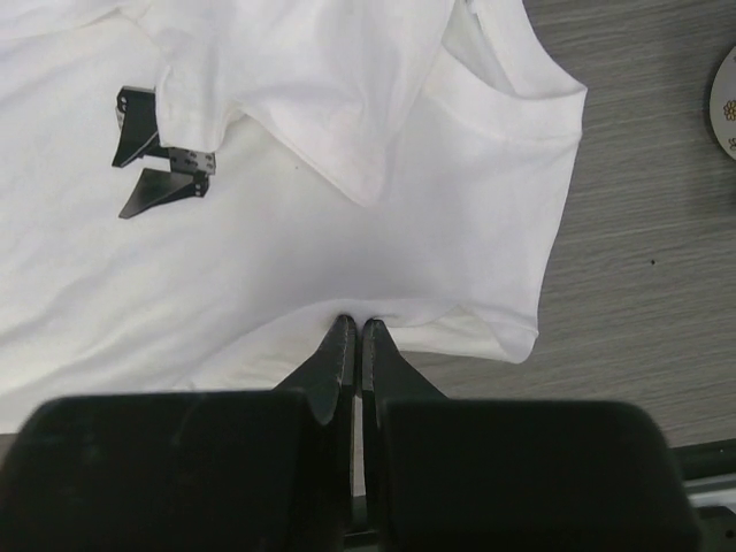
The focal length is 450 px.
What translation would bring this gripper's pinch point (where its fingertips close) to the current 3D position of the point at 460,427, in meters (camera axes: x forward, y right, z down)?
(-0.116, 0.010, -0.007)

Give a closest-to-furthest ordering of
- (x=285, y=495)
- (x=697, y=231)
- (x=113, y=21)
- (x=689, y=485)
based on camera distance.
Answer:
(x=285, y=495) < (x=113, y=21) < (x=697, y=231) < (x=689, y=485)

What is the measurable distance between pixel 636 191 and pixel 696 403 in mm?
151

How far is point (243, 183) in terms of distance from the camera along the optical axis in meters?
0.277

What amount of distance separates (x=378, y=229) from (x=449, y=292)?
2.37 inches

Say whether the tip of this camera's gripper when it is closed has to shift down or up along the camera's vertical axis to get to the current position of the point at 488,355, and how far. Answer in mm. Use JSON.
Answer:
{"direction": "down", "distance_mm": 34}

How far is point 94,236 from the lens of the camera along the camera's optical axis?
28.2 centimetres

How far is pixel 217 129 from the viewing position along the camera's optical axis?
0.266m

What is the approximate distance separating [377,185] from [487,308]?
0.341 feet

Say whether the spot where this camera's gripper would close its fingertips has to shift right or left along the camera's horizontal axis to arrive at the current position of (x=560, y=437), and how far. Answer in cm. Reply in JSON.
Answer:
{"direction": "right", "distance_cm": 1.7}

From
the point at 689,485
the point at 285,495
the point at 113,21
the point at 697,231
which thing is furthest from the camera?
the point at 689,485

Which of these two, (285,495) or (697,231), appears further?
(697,231)

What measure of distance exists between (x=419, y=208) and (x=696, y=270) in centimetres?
18.5

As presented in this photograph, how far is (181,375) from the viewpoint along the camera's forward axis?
292 millimetres

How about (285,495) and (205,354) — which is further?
(205,354)

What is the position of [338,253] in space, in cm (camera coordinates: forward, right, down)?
(28.4, -2.0, -1.4)

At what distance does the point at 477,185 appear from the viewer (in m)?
0.279

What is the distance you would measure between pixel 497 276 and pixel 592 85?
0.129 m

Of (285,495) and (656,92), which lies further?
(656,92)

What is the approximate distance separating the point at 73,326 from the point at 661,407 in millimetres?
396

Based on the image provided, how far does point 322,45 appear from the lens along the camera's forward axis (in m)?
0.265

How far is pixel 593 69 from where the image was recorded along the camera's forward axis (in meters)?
0.270

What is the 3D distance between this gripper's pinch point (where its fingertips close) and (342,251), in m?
0.140

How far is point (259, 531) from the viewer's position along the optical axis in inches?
1.26

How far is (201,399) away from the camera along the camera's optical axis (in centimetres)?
3.5

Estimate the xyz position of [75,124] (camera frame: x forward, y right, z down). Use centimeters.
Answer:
(27.2, -18.0, -9.2)

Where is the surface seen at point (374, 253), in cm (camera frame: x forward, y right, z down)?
(28.5, 0.3, -1.4)
